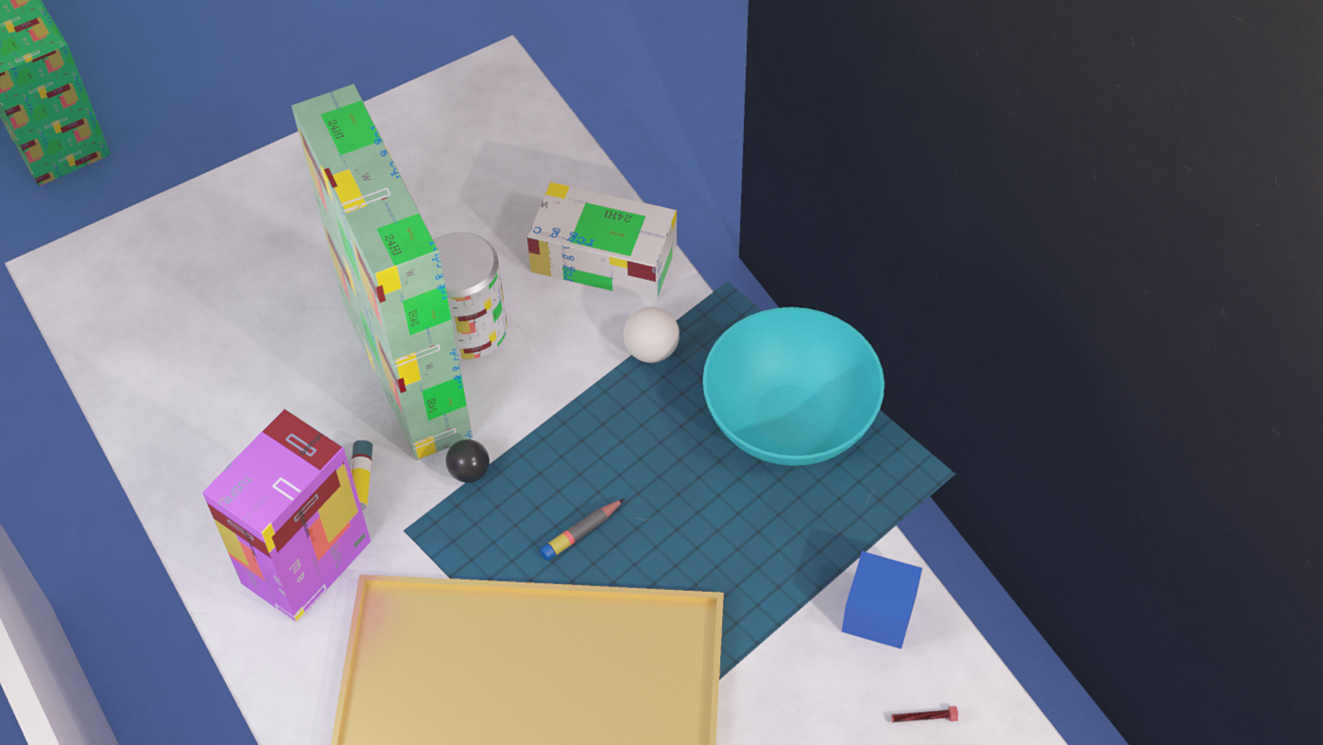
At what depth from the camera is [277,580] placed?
159.0cm

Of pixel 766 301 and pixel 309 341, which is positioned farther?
pixel 766 301

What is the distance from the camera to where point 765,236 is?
2.526m

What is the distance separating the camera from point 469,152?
6.378ft

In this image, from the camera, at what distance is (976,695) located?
63.29 inches

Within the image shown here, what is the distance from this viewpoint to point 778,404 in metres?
1.766

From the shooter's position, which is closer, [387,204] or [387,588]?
[387,204]

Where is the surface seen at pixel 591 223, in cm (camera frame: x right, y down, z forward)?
(-6.7, -14.3, 181.8)

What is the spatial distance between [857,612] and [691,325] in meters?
0.358

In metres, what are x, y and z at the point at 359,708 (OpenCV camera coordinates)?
(-0.255, 0.284, 1.604)

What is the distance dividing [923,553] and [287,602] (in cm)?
100.9

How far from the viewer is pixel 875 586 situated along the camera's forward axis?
160.6 cm

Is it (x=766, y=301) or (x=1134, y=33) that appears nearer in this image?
(x=1134, y=33)

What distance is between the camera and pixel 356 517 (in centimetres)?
164.6

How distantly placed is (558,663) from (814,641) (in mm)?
220

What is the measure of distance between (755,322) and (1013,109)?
0.328 metres

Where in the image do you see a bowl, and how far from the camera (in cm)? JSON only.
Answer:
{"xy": [793, 385], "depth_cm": 177.7}

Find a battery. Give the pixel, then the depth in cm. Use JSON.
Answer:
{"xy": [362, 469], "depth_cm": 171.7}

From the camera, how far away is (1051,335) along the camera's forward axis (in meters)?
1.954
